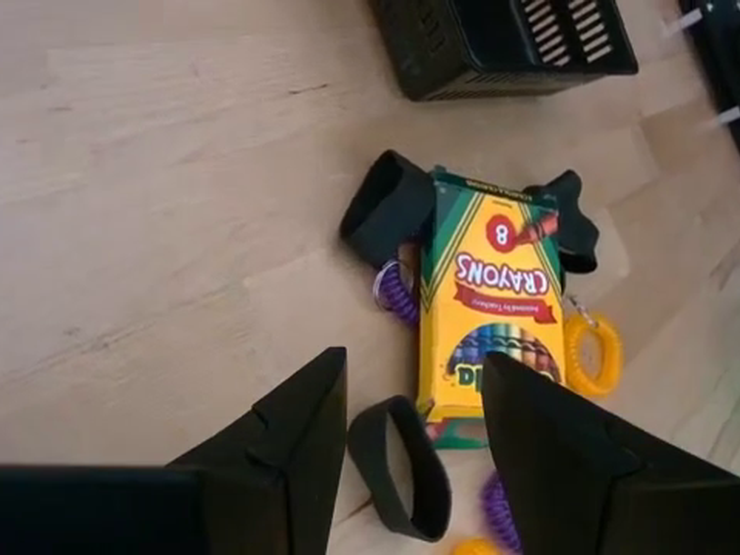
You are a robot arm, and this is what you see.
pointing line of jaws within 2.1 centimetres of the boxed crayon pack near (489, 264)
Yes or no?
no

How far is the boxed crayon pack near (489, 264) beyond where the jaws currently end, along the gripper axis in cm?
12.4 centimetres

